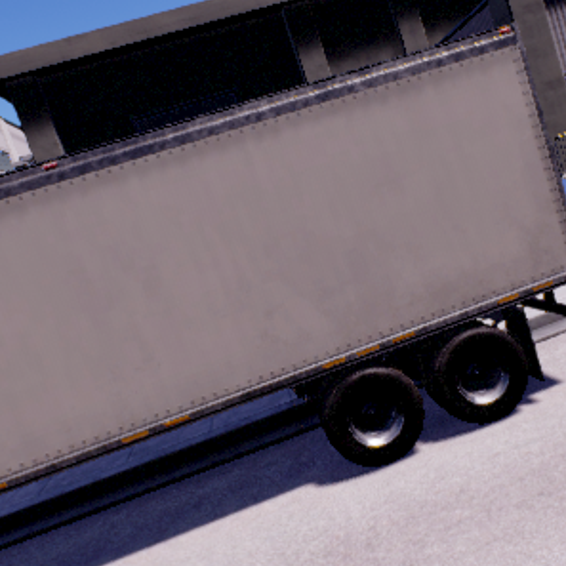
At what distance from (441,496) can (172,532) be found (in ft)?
10.0

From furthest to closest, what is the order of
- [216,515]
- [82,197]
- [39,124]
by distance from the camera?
1. [39,124]
2. [216,515]
3. [82,197]

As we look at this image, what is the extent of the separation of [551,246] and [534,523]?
3060 millimetres

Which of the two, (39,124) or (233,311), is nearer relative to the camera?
(233,311)

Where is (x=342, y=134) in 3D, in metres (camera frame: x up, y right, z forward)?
(1.52, 0.63, 6.16)

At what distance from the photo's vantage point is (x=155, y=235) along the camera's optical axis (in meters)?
6.10

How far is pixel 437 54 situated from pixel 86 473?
24.2ft

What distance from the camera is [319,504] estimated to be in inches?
246

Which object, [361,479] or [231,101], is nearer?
[361,479]

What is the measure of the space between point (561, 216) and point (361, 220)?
2.25m

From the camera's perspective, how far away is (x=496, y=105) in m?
6.27

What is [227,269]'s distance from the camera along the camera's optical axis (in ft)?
20.3

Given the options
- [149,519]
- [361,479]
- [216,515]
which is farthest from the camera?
[149,519]

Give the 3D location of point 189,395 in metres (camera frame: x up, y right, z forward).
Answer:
(-1.12, -0.90, 6.25)

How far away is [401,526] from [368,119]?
154 inches

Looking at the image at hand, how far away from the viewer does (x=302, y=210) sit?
6.19m

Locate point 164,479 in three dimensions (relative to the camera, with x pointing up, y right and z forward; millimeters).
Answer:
(-2600, -1527, 8351)

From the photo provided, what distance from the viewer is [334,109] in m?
6.14

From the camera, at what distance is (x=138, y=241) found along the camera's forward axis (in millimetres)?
6087

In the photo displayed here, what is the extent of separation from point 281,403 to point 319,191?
4062mm

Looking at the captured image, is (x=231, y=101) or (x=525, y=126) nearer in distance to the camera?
(x=525, y=126)

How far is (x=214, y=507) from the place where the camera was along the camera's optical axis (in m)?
7.08

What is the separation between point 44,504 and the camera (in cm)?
857
